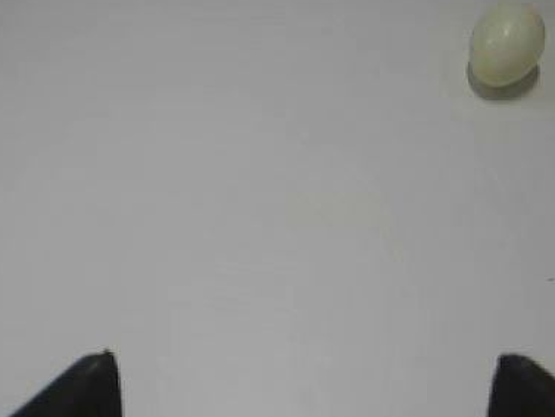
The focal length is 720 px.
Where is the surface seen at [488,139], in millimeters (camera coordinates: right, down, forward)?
(137, -45, 473)

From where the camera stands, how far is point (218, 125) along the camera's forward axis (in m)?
0.487

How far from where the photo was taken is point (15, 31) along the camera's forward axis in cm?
55.4

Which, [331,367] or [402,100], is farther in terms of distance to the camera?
[402,100]

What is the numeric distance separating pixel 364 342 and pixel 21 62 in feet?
1.071

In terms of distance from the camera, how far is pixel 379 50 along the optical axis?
1.736 ft

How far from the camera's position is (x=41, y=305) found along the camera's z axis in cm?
40.6

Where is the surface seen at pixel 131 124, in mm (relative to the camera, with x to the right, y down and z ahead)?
(-98, -57, 491)

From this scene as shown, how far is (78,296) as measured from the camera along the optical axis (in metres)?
0.408

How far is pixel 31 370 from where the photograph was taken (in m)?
0.381

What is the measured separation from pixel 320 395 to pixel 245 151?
6.88 inches

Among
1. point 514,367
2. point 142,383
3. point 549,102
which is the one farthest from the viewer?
point 549,102

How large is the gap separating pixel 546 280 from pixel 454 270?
0.051 m

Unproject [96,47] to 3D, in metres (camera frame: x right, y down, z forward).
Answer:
(-0.134, -0.118, 0.539)

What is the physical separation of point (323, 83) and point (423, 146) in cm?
8.9

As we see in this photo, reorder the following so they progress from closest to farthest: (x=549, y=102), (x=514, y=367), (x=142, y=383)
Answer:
(x=514, y=367) → (x=142, y=383) → (x=549, y=102)

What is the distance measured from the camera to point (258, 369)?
37.8 cm

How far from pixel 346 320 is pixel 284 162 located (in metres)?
0.120

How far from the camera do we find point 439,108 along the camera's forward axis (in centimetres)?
49.1

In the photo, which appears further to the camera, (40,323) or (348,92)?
(348,92)

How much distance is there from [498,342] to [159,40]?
0.326m

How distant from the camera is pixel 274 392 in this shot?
370mm
